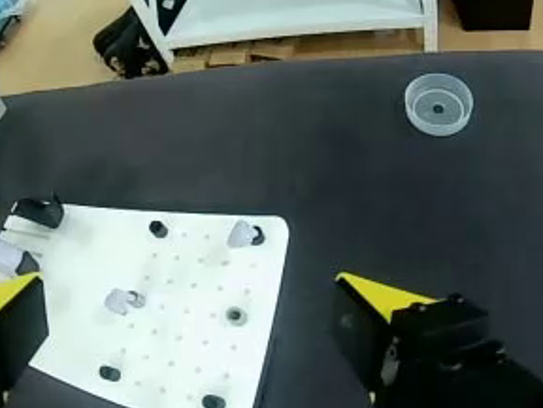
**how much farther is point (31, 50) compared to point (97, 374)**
About 202.5 centimetres.

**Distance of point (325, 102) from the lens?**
About 35.6 centimetres.

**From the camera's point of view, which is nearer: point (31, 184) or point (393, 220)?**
Point (393, 220).

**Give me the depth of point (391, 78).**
About 35.1 centimetres.

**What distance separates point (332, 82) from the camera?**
About 36.7 centimetres.

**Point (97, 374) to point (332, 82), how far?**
About 32.6 centimetres.

